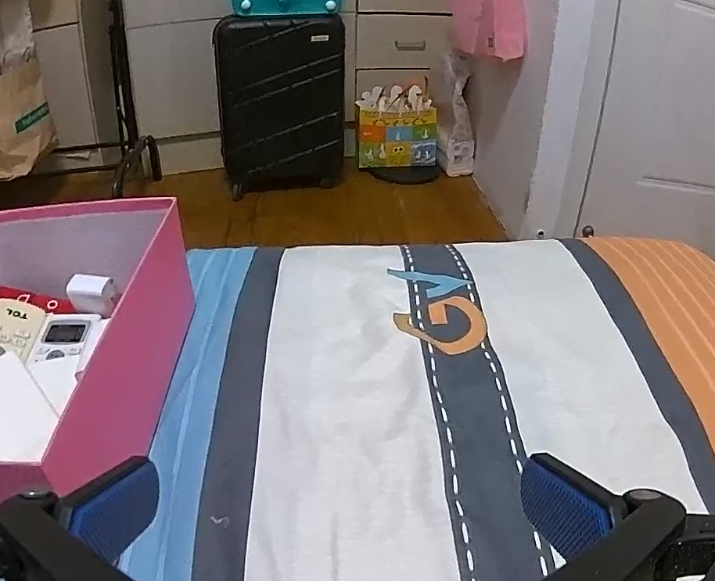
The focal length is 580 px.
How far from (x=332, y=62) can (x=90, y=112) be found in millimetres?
831

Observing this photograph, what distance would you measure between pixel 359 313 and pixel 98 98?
1.676 m

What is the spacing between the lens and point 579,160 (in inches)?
54.78

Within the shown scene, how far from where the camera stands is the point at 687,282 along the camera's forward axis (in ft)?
1.782

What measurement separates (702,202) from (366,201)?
1008 mm

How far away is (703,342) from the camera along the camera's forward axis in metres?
0.455

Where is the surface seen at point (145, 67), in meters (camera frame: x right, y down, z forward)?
(-0.642, -0.694, 1.608)

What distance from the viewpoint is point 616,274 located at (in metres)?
0.545

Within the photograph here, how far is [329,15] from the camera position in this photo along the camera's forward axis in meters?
1.505

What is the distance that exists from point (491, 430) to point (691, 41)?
1.340 metres

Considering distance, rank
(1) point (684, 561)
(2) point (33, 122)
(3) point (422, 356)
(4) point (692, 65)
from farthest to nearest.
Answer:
(2) point (33, 122) → (4) point (692, 65) → (3) point (422, 356) → (1) point (684, 561)

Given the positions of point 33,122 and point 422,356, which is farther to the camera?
point 33,122

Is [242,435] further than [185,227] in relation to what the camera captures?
No

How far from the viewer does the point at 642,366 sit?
0.428 metres

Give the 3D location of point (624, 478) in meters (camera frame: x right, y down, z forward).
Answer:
(0.178, 0.122, 0.341)

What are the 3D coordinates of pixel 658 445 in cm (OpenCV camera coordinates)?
(21.4, 10.6, 36.2)

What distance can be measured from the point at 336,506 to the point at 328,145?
1500 mm

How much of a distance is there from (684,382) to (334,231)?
122.3cm

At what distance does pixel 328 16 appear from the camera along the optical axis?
1504 mm

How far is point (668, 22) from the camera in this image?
1.178 meters

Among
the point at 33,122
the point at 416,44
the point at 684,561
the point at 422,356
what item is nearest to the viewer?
the point at 684,561

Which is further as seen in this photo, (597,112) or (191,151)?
(191,151)

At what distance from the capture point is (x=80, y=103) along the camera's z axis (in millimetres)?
1708
